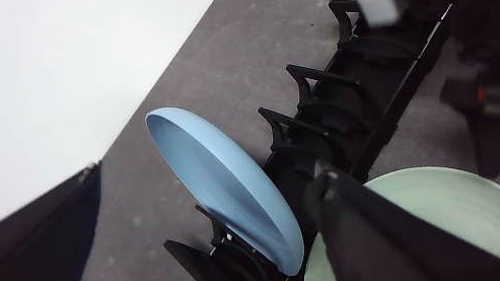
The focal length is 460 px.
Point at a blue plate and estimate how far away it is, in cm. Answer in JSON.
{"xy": [223, 182], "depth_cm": 50.3}
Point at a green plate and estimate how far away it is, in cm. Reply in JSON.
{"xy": [459, 202], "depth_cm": 39.5}
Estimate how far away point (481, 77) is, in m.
0.309
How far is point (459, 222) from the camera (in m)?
0.390
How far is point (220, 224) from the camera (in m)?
0.495
